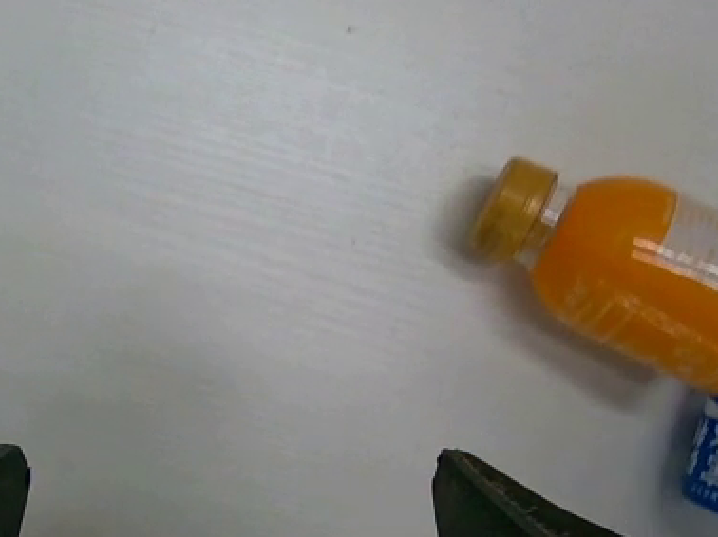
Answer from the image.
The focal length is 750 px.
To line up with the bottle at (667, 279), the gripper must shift right.
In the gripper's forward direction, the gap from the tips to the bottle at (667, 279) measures 0.118 m.
